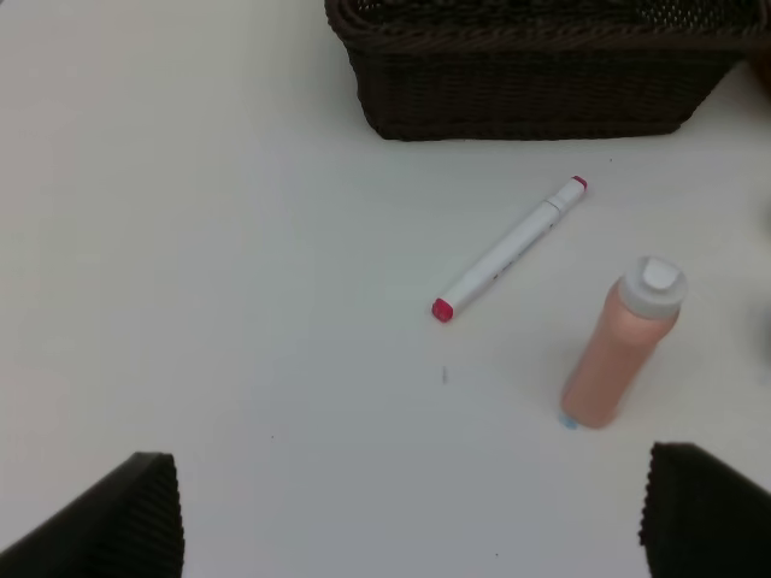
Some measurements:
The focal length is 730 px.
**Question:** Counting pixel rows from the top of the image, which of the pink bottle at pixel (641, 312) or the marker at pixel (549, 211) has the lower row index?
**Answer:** The marker

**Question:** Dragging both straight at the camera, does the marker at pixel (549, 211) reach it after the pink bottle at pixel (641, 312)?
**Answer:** Yes

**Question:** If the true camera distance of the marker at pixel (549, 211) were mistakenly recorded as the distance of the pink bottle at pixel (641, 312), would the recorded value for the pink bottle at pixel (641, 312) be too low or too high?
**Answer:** Too high

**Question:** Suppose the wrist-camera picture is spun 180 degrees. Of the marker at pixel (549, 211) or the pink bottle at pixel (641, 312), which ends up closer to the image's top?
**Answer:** The pink bottle

